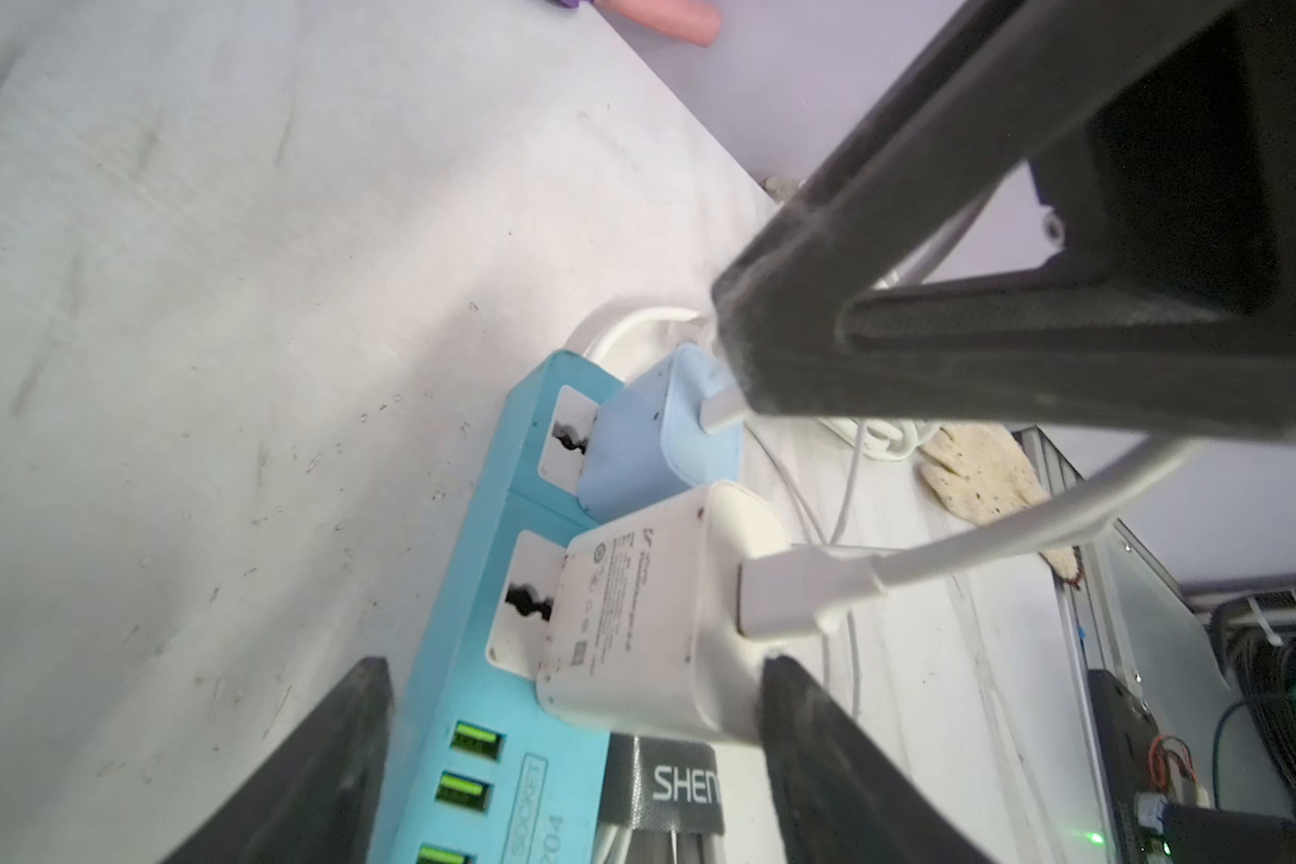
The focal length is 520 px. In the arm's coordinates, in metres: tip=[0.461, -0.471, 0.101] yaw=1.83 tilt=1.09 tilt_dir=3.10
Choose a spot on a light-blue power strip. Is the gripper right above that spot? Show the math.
Light-blue power strip: at (502, 800)
Where the gripper would land: (492, 697)
Gap right in the image ≈ 0.005 m
Gap up in the image ≈ -0.020 m
Image right, in the arm's axes = (cos(yaw), sin(yaw)) = (cos(1.83), sin(1.83)) = (-0.256, 0.967)
Image up, in the arm's axes = (-sin(yaw), cos(yaw)) = (-0.967, -0.256)
Move = gap right × image right + gap up × image up = 0.005 × (-0.256, 0.967) + (-0.020) × (-0.967, -0.256) = (0.018, 0.010) m
New position = tip + move = (0.461, -0.471) + (0.018, 0.010) = (0.479, -0.461) m
Length of the move = √(0.018² + 0.010²) = 0.021 m
Lined up (within 0.02 m)? 0.021 ≥ 0.02, so no
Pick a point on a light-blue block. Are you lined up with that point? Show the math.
Light-blue block: at (652, 451)
Where the gripper would land: (492, 697)
Gap right in the image ≈ 0.033 m
Gap up in the image ≈ 0.058 m
Image right, in the arm's axes = (cos(yaw), sin(yaw)) = (cos(1.83), sin(1.83)) = (-0.256, 0.967)
Image up, in the arm's axes = (-sin(yaw), cos(yaw)) = (-0.967, -0.256)
Move = gap right × image right + gap up × image up = 0.033 × (-0.256, 0.967) + 0.058 × (-0.967, -0.256) = (-0.065, 0.017) m
New position = tip + move = (0.461, -0.471) + (-0.065, 0.017) = (0.396, -0.454) m
Length of the move = √((-0.065)² + 0.017²) = 0.067 m
Lined up (within 0.02 m)? 0.067 ≥ 0.02, so no
